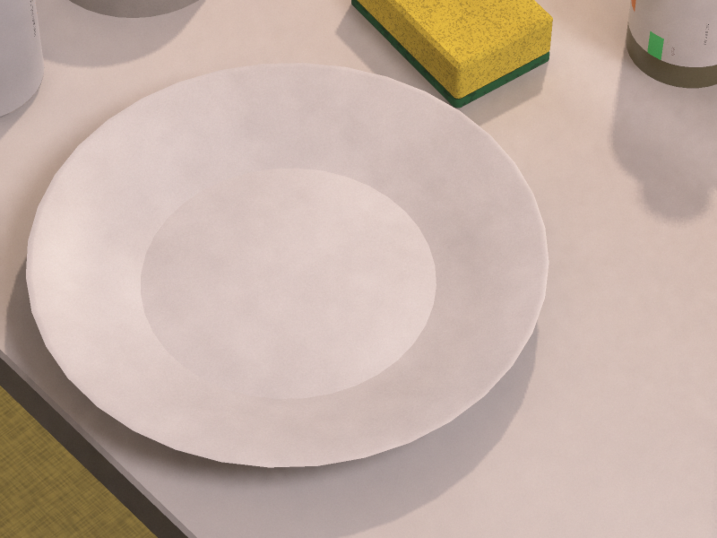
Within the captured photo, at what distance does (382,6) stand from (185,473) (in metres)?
0.279

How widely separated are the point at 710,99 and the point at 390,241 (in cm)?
18.4

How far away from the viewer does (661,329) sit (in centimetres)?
113.5

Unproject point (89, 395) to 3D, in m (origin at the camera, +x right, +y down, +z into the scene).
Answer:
(-0.116, 0.055, 1.080)

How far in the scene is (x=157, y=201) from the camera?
1172 millimetres

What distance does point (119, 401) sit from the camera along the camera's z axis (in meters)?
1.082

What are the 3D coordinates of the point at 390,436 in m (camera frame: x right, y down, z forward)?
(0.014, 0.072, 1.070)

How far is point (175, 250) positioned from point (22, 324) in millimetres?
79

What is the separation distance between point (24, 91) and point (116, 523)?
101.3 centimetres

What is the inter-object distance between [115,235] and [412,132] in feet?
0.493

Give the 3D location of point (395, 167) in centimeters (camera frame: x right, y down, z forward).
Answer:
(1.8, -4.8, 118.4)

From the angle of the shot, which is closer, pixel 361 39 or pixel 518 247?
pixel 518 247

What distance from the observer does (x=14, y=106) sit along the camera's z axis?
1.210 metres

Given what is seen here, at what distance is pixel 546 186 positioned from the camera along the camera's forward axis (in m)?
1.188

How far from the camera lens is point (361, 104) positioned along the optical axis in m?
1.197

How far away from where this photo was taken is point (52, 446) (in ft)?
7.297

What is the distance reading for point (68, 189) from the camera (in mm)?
1158

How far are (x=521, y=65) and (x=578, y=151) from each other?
0.056m

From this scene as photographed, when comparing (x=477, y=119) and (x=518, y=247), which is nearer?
(x=518, y=247)

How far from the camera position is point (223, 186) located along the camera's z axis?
118.2 centimetres
